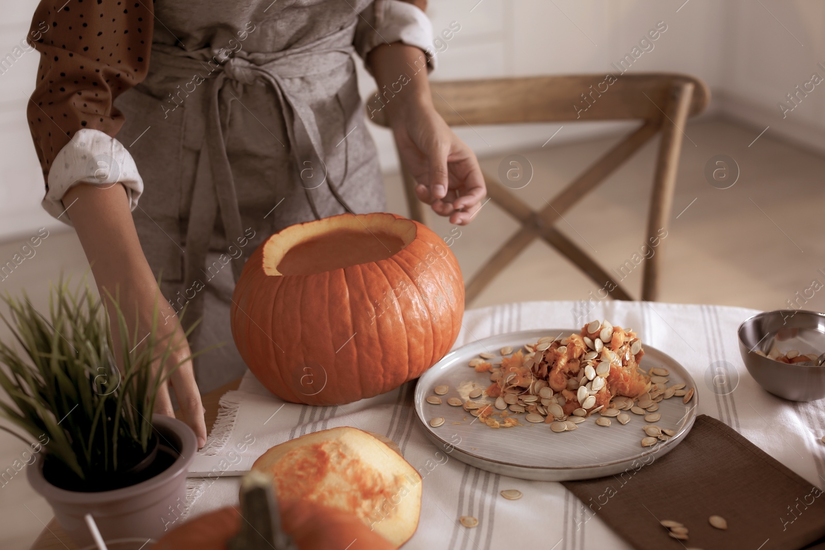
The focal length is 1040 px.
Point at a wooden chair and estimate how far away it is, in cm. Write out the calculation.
Position in the image: (560, 105)
Endpoints: (402, 167), (681, 137)
Size in the image = √((681 − 402)² + (167 − 137)²) = 281 px
True size ≈ 41.9 cm
Distance = focal length × true size / size in the image = 1040 × 41.9 / 281 = 155.1 cm
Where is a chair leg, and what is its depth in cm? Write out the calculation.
Position in the image: (665, 180)
Endpoints: (647, 298), (683, 82)
Size in the image = √((683 − 647)² + (298 − 82)²) = 219 px
True size ≈ 31.8 cm
Distance = focal length × true size / size in the image = 1040 × 31.8 / 219 = 151.0 cm
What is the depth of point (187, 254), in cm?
132.8
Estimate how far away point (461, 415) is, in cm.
105.3
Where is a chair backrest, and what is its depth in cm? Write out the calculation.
Position in the image: (555, 98)
Endpoints: (367, 108), (709, 93)
Size in the image = √((709 − 367)² + (108 − 93)²) = 342 px
True size ≈ 50.9 cm
Distance = focal length × true size / size in the image = 1040 × 50.9 / 342 = 154.8 cm
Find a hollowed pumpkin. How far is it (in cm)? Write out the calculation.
Position in the image: (346, 307)
Endpoints: (234, 337), (460, 276)
Size in the image = √((460 − 234)² + (337 − 276)²) = 234 px
True size ≈ 24.7 cm
Distance = focal length × true size / size in the image = 1040 × 24.7 / 234 = 109.8 cm
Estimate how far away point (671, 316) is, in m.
1.20
